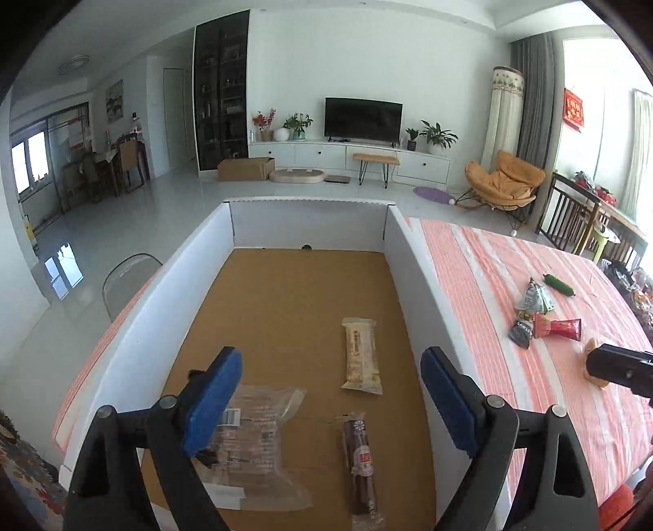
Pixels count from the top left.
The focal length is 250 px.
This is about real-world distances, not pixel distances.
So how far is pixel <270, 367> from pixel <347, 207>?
~10.3in
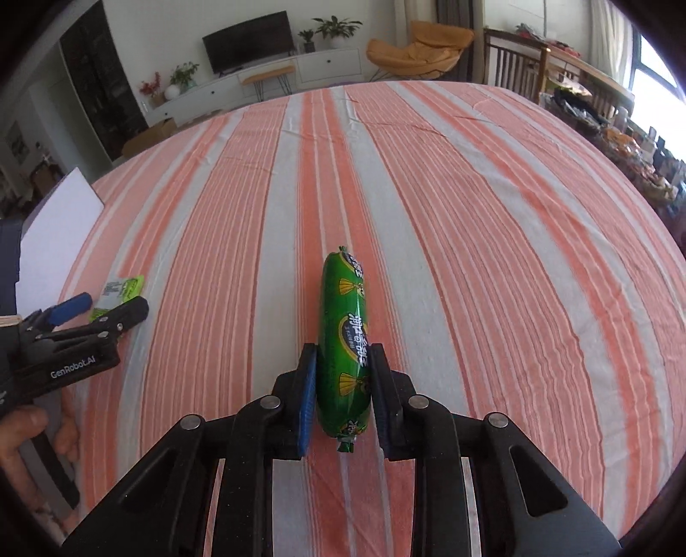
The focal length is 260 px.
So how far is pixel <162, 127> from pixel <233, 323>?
~113.2in
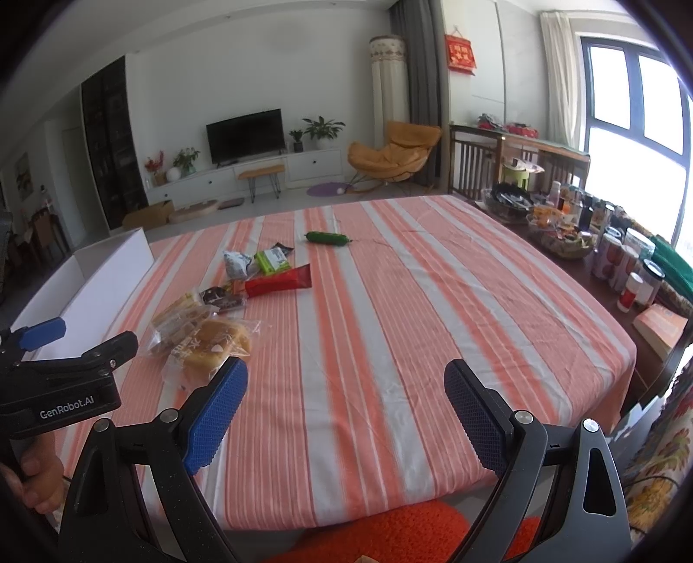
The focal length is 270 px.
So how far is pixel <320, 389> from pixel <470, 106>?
~107.8in
